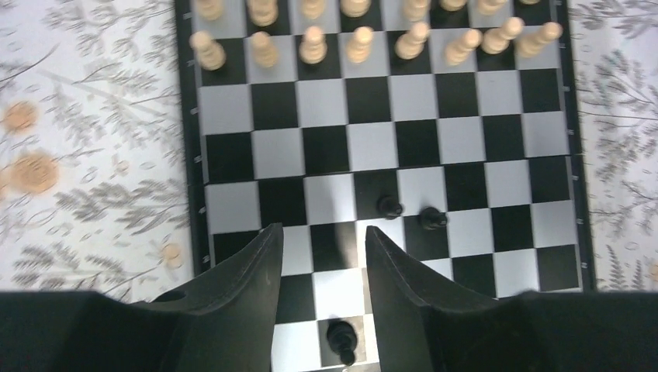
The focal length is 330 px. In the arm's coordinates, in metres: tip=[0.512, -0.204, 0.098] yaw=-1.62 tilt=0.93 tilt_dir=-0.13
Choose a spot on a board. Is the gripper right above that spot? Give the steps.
Board: pixel (330, 135)
Where the gripper would land: (316, 223)
Offset right in the image: about 0.008 m
Offset up in the image: about 0.058 m
Image right, in the arm's axes = (cos(yaw), sin(yaw)) = (cos(-1.62), sin(-1.62)) = (-0.049, -0.999)
Image up, in the arm's axes = (-sin(yaw), cos(yaw)) = (0.999, -0.049)
Move = offset right * image right + offset up * image up = 0.008 * (-0.049, -0.999) + 0.058 * (0.999, -0.049) = (0.058, -0.011) m
New position = tip + move = (0.512, -0.204) + (0.058, -0.011) = (0.570, -0.215) m
Distance to move = sqrt(0.058^2 + (-0.011)^2) = 0.059 m
Lined up (within 0.02 m)? 0.059 >= 0.02, so no
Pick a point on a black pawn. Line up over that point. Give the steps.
Black pawn: pixel (341, 335)
Where the gripper would land: (316, 223)
Offset right in the image: about 0.016 m
Offset up in the image: about -0.073 m
Image right, in the arm's axes = (cos(yaw), sin(yaw)) = (cos(-1.62), sin(-1.62)) = (-0.049, -0.999)
Image up, in the arm's axes = (-sin(yaw), cos(yaw)) = (0.999, -0.049)
Move = offset right * image right + offset up * image up = 0.016 * (-0.049, -0.999) + (-0.073) * (0.999, -0.049) = (-0.074, -0.012) m
New position = tip + move = (0.512, -0.204) + (-0.074, -0.012) = (0.438, -0.216) m
Distance to move = sqrt((-0.074)^2 + (-0.012)^2) = 0.075 m
Lined up before the move (within 0.02 m)? 0.075 >= 0.02, so no
